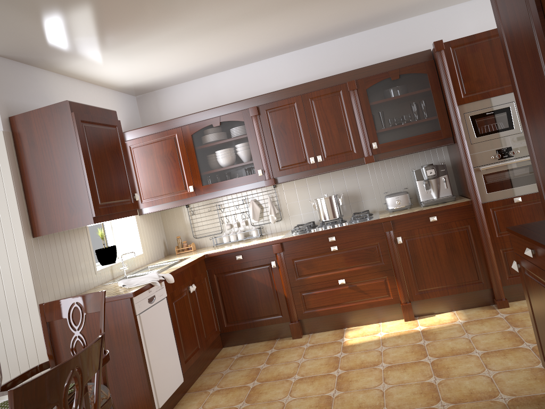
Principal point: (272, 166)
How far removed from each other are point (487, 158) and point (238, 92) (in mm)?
2285

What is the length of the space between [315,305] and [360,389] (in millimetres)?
1148

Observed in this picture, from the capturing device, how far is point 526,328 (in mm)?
3001

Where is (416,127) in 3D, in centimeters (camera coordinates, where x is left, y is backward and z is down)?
(-115, -376, -31)

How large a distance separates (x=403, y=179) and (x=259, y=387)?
2.17 m

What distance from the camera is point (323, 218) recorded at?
4.00m

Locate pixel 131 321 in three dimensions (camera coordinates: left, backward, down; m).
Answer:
(0.84, -2.78, 0.91)

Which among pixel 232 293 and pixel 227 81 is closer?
pixel 232 293

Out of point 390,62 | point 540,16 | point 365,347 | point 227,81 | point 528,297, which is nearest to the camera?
point 540,16

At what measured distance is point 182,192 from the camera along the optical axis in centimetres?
418

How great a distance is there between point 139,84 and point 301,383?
293 cm

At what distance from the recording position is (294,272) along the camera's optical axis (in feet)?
12.6

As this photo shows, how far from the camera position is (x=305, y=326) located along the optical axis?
3851 millimetres

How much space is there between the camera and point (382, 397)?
2.53m

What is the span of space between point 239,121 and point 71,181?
1590 mm

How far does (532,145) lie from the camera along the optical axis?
7.10 feet

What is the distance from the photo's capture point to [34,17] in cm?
261

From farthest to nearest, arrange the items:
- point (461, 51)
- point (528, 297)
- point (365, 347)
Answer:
point (461, 51) → point (365, 347) → point (528, 297)

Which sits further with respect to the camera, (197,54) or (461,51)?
(197,54)

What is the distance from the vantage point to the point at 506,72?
3.51m

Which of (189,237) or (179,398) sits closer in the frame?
(179,398)

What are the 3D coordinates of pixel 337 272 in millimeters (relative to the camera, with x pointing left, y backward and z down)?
(-524, -3779, 847)

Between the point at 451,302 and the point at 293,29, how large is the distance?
2.48 meters
